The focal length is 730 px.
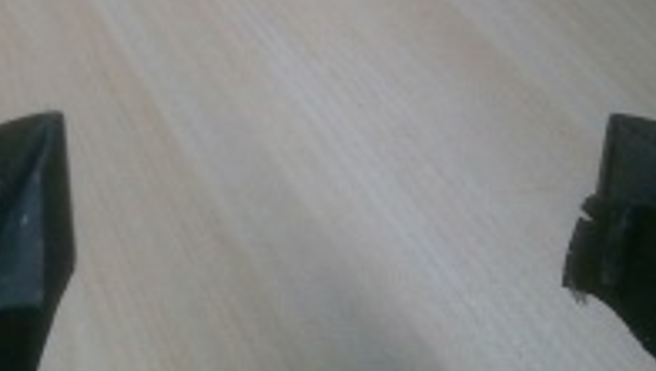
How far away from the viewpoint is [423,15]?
188mm

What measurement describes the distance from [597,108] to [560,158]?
0.02 metres

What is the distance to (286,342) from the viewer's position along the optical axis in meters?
0.15

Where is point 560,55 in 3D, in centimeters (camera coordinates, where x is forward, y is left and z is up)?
(18.2, -5.7, 3.3)

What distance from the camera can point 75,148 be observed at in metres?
0.17

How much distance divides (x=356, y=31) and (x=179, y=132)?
0.05 m

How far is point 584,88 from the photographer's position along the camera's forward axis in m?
0.18

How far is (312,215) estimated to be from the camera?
0.16 metres

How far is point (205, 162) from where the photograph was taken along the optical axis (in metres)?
0.17

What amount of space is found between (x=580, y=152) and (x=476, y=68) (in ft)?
0.10

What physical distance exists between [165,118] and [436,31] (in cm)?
7.2

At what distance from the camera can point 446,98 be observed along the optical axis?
17.6cm

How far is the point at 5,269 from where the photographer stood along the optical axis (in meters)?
0.07

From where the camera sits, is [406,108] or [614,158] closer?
[614,158]

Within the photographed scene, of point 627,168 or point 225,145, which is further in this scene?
point 225,145

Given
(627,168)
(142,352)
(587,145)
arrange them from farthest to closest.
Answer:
(587,145) → (142,352) → (627,168)

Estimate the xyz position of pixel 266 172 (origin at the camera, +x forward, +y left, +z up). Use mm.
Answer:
(168, 14, 3)

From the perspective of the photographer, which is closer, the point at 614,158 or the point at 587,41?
the point at 614,158

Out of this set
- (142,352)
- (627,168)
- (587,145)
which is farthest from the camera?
(587,145)

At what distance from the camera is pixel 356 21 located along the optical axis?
188 millimetres

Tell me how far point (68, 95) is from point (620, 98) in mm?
134

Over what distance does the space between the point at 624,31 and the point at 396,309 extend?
9.4 cm

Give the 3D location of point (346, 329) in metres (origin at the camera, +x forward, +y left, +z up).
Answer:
(0.151, -0.003, -0.028)
